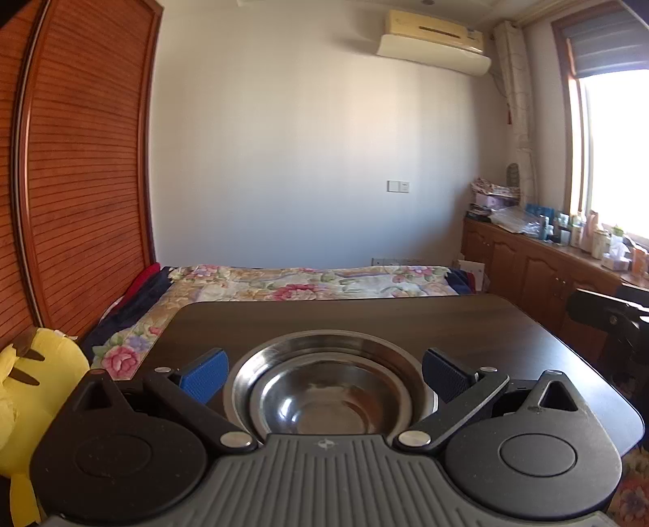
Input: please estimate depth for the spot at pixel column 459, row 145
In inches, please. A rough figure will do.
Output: 79 in
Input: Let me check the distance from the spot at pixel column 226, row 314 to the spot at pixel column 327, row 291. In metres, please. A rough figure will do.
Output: 0.82 m
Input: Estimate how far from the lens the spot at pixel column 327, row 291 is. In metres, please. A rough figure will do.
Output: 1.33 m
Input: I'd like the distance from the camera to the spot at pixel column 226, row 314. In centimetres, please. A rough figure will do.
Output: 53 cm
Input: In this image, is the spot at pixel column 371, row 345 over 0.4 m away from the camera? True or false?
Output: False
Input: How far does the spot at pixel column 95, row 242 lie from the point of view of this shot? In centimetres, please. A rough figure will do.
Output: 81 cm
